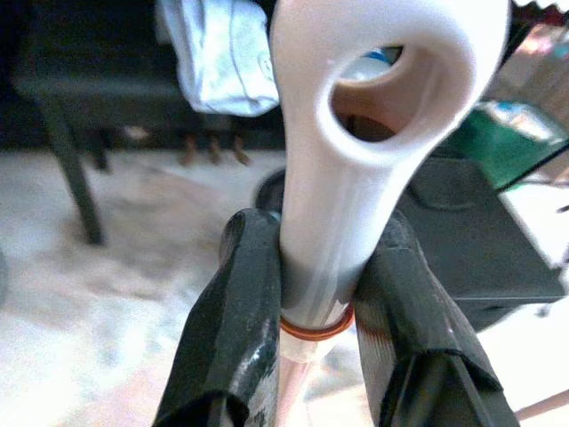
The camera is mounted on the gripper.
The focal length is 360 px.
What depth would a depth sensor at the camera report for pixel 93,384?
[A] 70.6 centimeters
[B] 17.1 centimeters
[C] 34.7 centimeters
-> [A]
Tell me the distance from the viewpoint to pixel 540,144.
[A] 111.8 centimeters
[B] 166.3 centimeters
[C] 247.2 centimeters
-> [A]
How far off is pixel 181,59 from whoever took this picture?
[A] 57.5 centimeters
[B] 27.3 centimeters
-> [A]
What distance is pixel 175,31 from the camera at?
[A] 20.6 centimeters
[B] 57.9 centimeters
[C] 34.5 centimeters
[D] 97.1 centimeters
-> [B]
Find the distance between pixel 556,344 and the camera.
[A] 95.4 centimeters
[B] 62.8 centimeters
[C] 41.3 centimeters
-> [A]
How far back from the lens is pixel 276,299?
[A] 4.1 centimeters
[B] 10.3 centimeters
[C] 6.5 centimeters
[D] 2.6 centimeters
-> [C]
